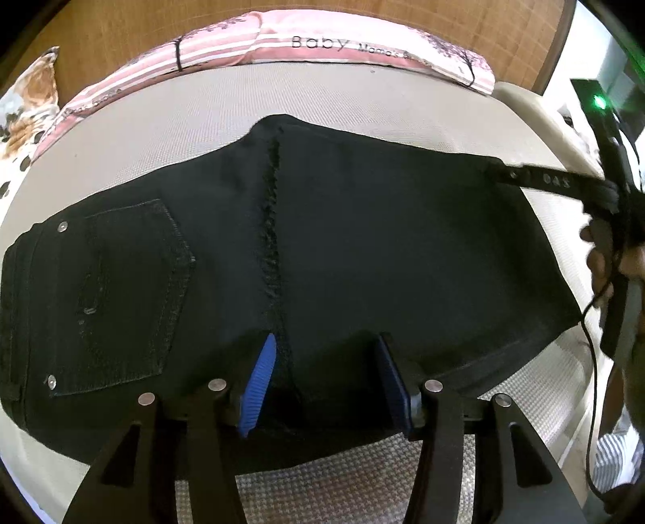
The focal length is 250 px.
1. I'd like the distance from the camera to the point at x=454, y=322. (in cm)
about 13.1 cm
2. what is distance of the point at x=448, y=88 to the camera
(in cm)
about 35.3 cm
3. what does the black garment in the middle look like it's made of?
It looks like denim.
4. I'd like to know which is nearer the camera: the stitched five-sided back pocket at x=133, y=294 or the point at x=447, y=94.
the stitched five-sided back pocket at x=133, y=294
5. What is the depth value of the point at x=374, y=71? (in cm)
about 32.3 cm
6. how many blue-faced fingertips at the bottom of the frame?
There are two.
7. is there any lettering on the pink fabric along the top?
Yes, it has printed words.
